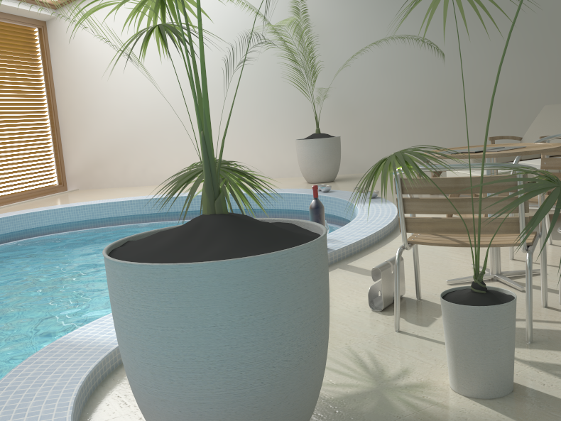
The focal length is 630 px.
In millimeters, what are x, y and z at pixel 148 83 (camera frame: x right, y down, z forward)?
(-2258, -2167, 10652)

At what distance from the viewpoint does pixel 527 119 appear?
9.34 metres

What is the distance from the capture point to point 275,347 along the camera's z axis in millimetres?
1630

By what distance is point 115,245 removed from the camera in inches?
75.4

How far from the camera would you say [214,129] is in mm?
10504

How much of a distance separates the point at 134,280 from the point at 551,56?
8.96 meters

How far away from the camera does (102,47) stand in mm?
10744

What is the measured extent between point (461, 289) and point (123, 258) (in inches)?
48.0

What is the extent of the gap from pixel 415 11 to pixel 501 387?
325 inches

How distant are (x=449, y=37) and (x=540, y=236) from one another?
7.14 m

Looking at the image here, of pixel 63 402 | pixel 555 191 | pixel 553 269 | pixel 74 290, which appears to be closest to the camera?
pixel 555 191

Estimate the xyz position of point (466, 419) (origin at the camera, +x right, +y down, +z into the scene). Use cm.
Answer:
(58, 65, 199)

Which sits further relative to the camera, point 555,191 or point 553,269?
point 553,269

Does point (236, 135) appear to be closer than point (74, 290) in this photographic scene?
No

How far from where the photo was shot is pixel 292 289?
5.38ft

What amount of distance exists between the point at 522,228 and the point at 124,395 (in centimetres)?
171

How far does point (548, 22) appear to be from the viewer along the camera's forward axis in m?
9.07

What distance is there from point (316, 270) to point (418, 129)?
8.38 meters

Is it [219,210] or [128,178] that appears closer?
[219,210]

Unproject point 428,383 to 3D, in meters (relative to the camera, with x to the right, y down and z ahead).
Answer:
(0.53, 0.62, 2.27)

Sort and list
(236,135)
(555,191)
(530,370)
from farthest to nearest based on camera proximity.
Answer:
(236,135) → (530,370) → (555,191)

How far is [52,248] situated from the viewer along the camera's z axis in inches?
276

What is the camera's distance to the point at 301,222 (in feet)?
6.72
